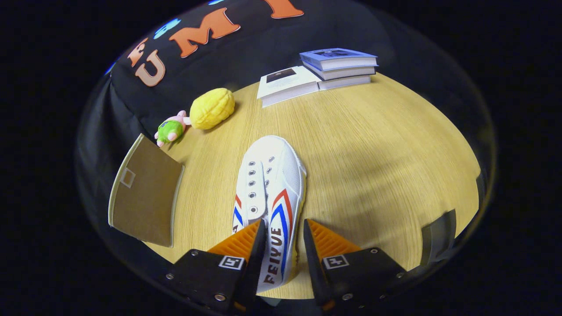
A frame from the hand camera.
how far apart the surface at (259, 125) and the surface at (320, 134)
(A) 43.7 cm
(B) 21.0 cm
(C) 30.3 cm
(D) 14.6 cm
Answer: (D)
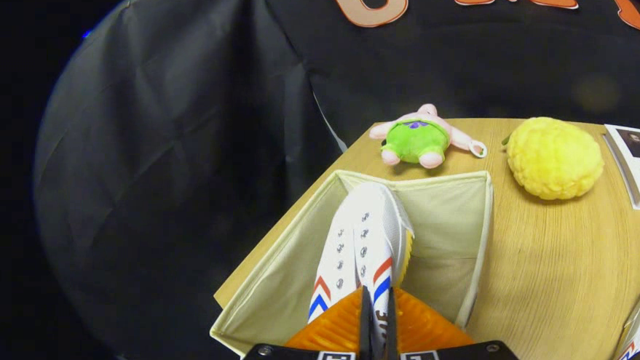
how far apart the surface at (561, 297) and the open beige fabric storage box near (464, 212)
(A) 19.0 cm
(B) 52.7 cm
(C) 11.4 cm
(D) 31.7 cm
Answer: (A)
